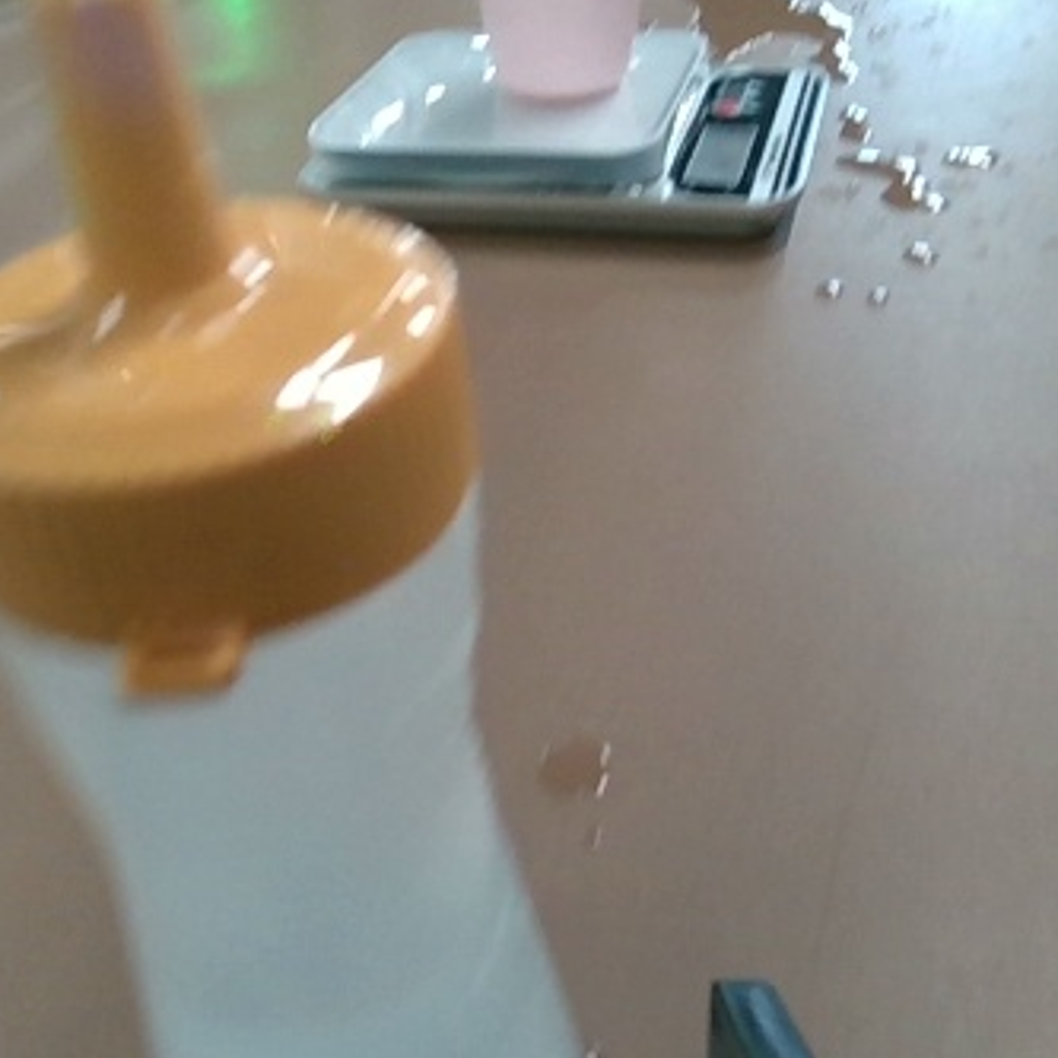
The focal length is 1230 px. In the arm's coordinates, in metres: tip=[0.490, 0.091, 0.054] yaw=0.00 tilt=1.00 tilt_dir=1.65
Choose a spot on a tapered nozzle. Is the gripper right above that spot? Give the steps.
Tapered nozzle: at (100, 30)
Going straight down, the gripper lands at: (359, 1005)
Offset right in the picture ≈ 0.005 m (as if seen from straight overhead; perspective puts the point's pixel left of the landing spot)
Offset up in the picture ≈ -0.006 m (as if seen from straight overhead; perspective puts the point's pixel above the landing spot)
Picture right, in the arm's axes = (cos(yaw), sin(yaw)) = (cos(0.00), sin(0.00)) = (1.000, 0.000)
Picture up, in the arm's axes = (-sin(yaw), cos(yaw)) = (0.000, 1.000)
Move = offset right · picture right + offset up · picture up = 0.005 · (1.000, 0.000) + (-0.006) · (0.000, 1.000) = (0.005, -0.006) m
New position = tip + move = (0.490, 0.091) + (0.005, -0.006) = (0.495, 0.085) m
Length of the move = √(0.005² + (-0.006)²) = 0.008 m
Lined up (within 0.02 m)? 0.008 < 0.02, so yes
